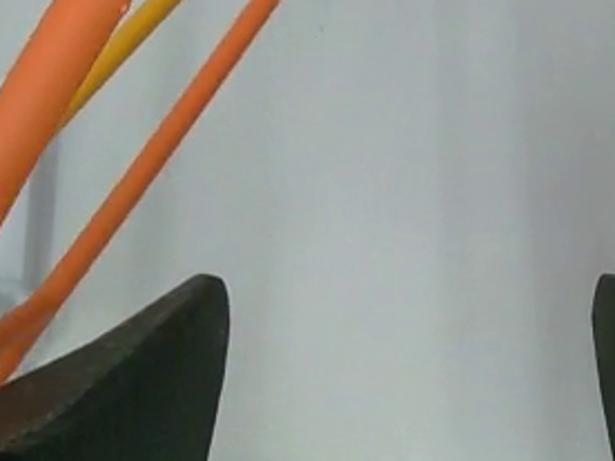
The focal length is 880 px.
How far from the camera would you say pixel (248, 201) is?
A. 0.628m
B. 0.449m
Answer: A
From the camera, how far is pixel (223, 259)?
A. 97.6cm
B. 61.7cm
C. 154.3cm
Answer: B
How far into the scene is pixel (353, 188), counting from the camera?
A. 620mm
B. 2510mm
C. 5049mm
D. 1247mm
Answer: A
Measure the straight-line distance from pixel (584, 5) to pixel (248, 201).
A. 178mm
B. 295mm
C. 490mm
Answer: B
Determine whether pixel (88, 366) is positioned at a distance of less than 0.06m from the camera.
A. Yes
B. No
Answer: B
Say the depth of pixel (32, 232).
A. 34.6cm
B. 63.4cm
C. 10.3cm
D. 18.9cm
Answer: B
